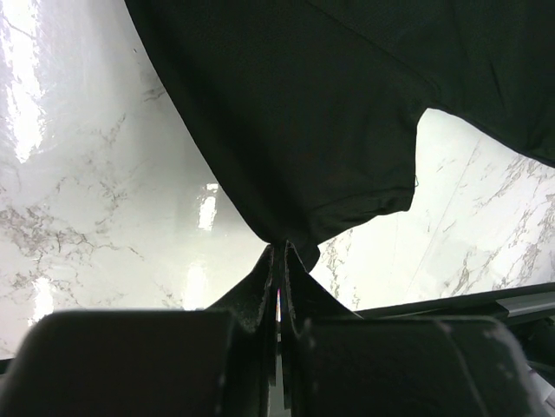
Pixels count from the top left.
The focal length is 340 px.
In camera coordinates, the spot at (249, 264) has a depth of 0.205 m.
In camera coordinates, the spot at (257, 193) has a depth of 0.183 m.
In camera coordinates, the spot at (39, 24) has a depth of 0.116 m.
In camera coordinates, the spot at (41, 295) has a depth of 0.163 m.
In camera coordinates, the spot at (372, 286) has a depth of 0.267 m.
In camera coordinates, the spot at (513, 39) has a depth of 0.202 m.
